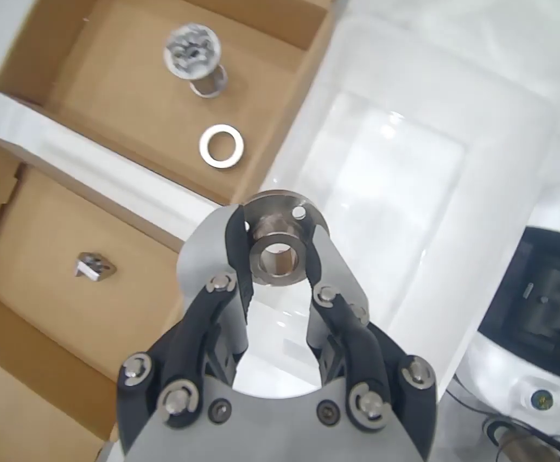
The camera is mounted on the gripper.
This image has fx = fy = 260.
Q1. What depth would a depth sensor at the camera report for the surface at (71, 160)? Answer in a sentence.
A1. The depth of the surface at (71, 160) is 29.8 cm.

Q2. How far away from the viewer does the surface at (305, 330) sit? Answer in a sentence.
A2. Along the camera's viewing axis, the surface at (305, 330) is 30.2 cm out.

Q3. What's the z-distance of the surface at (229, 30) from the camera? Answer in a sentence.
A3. The image puts the surface at (229, 30) at a depth of 29.2 cm.

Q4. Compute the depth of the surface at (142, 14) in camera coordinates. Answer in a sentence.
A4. The range from the camera to the surface at (142, 14) is 29.2 cm.

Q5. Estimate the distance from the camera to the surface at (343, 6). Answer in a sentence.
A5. The z-distance from the camera to the surface at (343, 6) is 29.4 cm.

